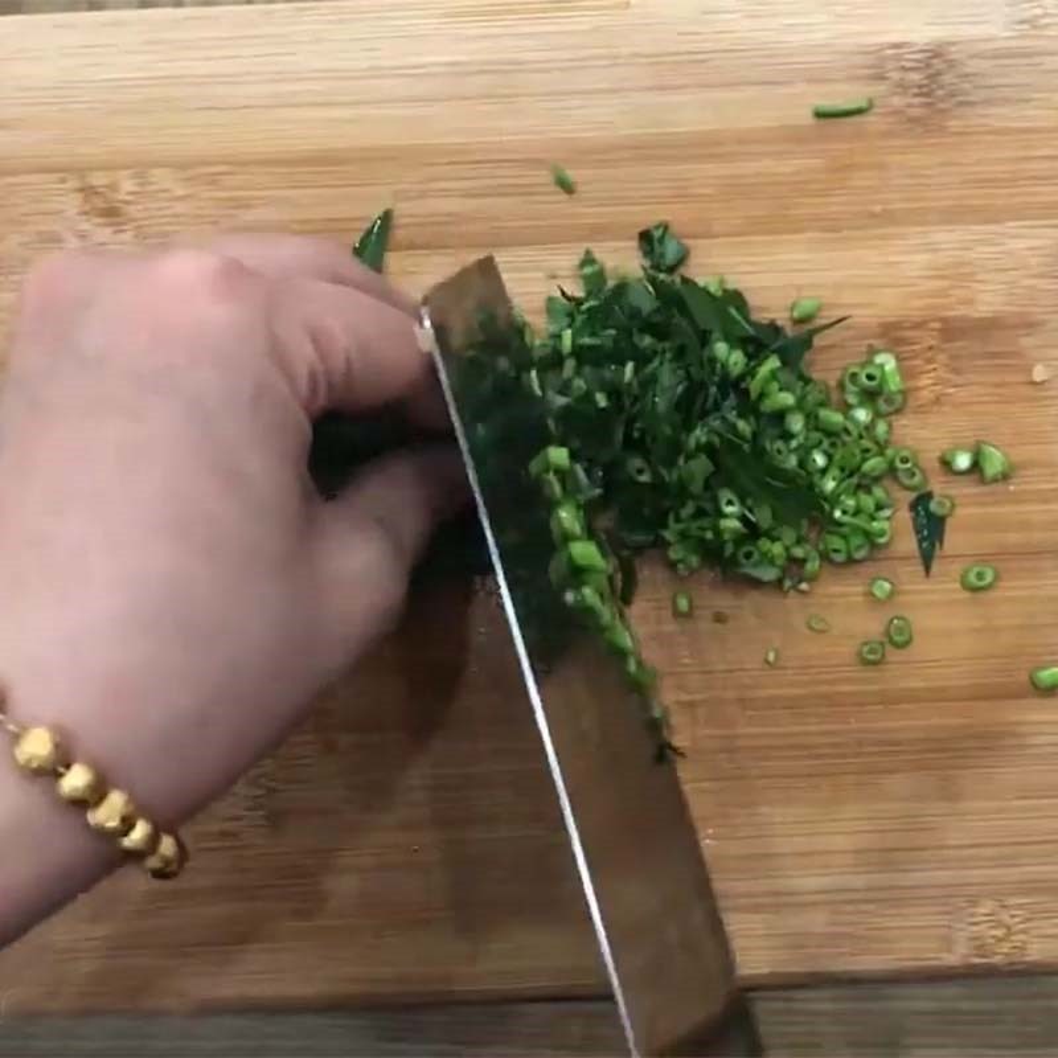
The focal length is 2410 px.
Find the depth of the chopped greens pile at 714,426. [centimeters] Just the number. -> 56.3
